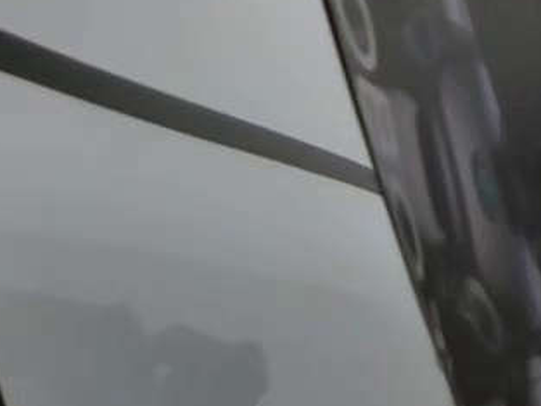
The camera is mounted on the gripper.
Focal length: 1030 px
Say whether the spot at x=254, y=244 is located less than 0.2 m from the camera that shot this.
no
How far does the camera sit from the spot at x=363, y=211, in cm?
45.6 cm
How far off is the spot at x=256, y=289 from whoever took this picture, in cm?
33.3 cm
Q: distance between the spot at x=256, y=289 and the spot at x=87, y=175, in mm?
78 mm
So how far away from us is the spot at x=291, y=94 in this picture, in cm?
44.6 cm
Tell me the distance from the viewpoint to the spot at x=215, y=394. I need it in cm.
28.0 cm
